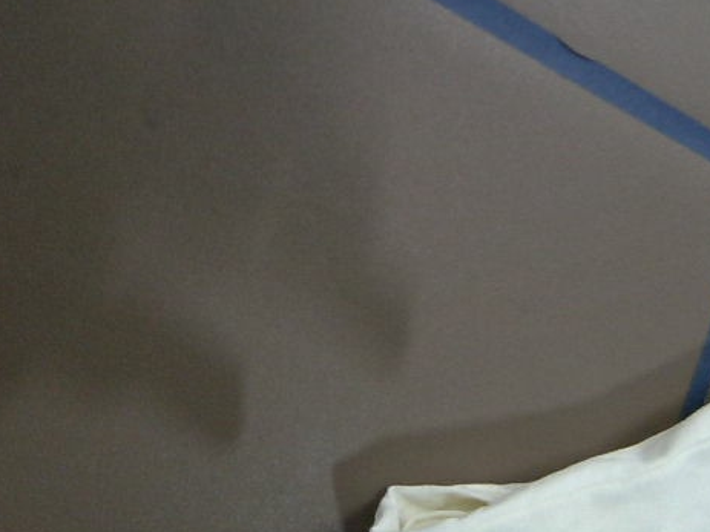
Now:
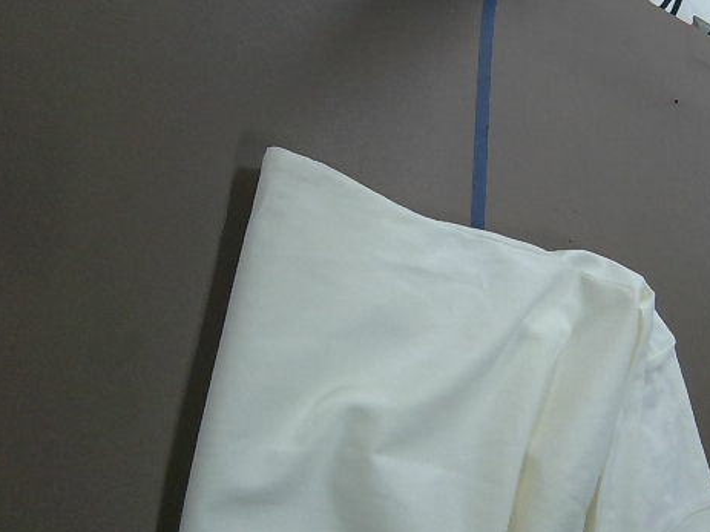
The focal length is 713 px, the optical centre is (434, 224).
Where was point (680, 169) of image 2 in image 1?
out of view
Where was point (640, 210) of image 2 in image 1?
out of view
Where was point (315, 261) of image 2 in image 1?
out of view
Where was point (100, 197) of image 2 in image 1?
out of view
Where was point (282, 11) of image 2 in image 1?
out of view
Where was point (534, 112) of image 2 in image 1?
out of view
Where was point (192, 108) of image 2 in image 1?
out of view
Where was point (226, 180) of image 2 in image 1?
out of view
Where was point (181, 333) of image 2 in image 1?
out of view
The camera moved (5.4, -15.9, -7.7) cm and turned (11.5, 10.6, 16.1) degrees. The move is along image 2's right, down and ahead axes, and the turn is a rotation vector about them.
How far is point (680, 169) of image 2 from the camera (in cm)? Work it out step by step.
Same point in image 1: out of view, so can't triangulate
Depth ≈ 53.5 cm
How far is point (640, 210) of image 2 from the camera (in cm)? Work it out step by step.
Same point in image 1: out of view, so can't triangulate
Depth ≈ 49.7 cm
